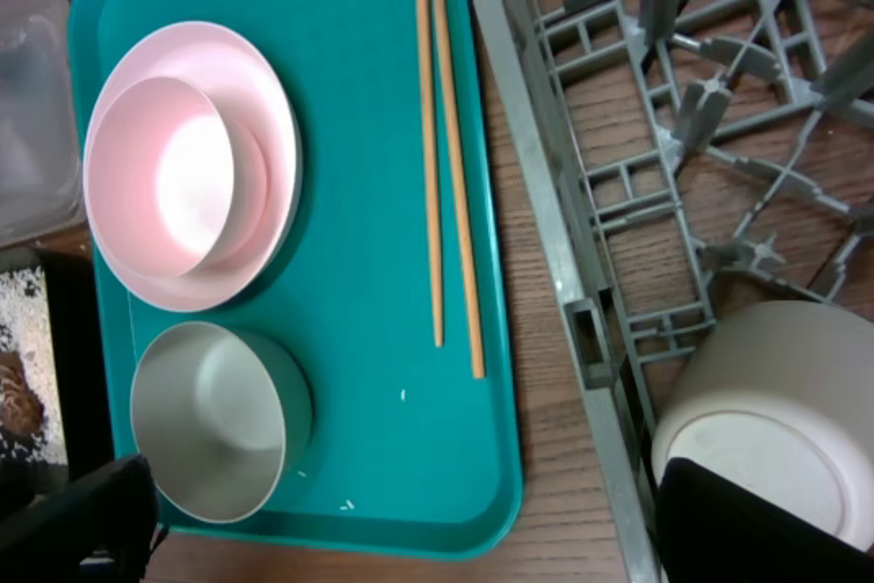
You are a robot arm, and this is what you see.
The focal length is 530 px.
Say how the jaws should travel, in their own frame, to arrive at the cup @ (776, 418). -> 0.103 meters right, 0.021 meters down, 0.047 meters forward
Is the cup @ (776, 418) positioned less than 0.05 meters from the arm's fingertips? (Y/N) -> N
